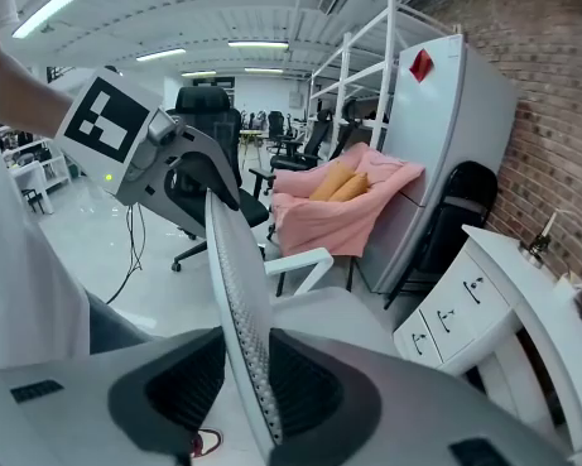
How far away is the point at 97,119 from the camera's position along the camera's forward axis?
87 millimetres

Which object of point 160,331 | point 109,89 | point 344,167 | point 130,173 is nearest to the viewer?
point 109,89

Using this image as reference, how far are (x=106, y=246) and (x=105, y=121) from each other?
178.6 cm

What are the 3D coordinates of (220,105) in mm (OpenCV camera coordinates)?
(-425, -838, 1046)

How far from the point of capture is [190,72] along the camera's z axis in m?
3.90

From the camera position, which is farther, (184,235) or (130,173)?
(184,235)

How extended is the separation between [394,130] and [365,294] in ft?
3.58

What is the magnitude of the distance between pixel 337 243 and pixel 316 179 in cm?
50.3

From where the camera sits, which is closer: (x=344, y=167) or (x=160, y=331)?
(x=160, y=331)

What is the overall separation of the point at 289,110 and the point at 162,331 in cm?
565.7

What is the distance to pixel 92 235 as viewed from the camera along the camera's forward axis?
4.010ft

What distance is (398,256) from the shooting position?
3.632 ft

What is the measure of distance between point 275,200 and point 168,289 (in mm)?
935

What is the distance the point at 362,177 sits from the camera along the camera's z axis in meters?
1.06

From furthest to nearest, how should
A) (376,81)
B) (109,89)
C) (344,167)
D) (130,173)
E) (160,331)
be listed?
(376,81), (344,167), (160,331), (130,173), (109,89)

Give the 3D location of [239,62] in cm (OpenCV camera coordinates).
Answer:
(-115.1, -458.0, 396.8)

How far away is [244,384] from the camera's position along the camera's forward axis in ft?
0.26

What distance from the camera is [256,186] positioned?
1216 mm

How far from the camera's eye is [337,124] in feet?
6.67

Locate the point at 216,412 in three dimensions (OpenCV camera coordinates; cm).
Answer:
(-27.4, 76.2, 57.8)

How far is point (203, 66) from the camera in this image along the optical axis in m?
3.84

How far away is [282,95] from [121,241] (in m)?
5.24

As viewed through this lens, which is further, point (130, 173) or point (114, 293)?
point (114, 293)
